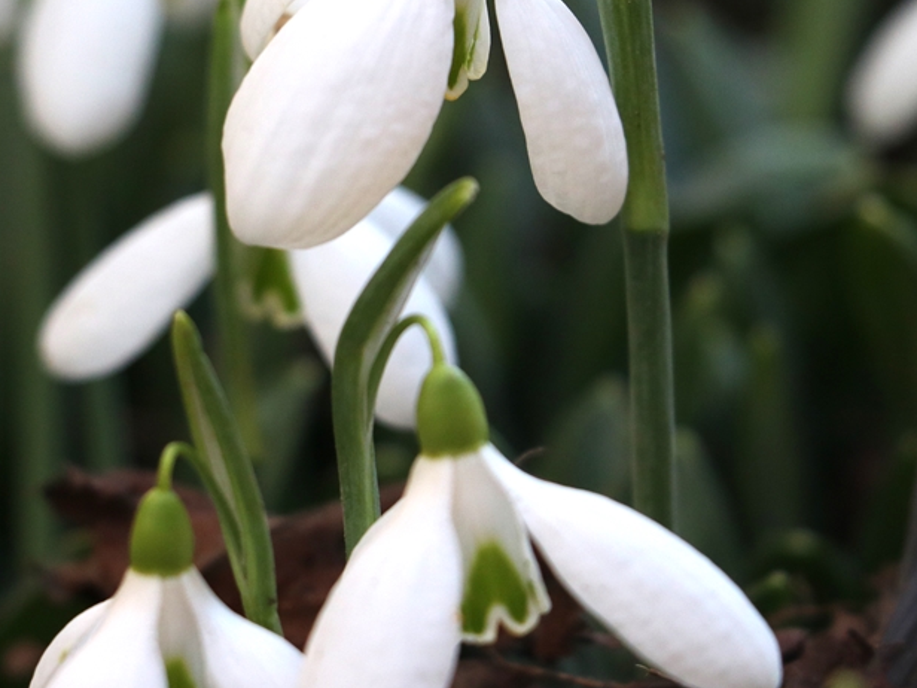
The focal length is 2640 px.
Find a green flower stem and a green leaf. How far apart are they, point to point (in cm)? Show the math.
Green flower stem: pixel (622, 69), depth ≈ 18.8 cm
Green leaf: pixel (365, 352), depth ≈ 18.4 cm
Gap across the image ≈ 2.7 cm
Depth gap = 18.8 − 18.4 = 0.4 cm
Distance = √(gap across the image² + depth gap²) = √(2.7² + 0.4²) = 2.7 cm
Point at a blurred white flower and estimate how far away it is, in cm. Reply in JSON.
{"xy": [185, 271], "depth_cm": 22.4}
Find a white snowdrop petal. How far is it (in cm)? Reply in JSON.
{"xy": [344, 93], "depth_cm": 17.6}
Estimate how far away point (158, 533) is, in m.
0.184
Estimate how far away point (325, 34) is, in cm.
17.8
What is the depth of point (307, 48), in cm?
17.8
